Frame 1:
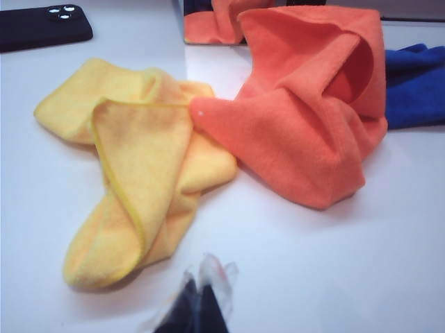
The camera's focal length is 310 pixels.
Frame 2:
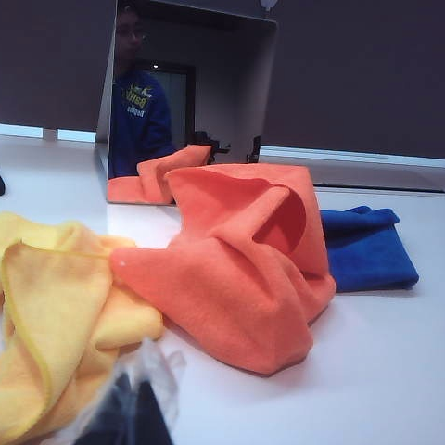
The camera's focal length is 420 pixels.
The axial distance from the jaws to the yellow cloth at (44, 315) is 14.9 centimetres.
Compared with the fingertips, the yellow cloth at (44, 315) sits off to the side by 7.7 centimetres to the left.
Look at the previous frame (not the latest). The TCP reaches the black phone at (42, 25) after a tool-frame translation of 22.8 centimetres to the left, 4.3 centimetres up and 36.7 centimetres forward.
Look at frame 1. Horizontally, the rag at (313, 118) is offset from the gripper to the right.
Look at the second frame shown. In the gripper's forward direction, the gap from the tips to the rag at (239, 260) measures 20.5 centimetres.
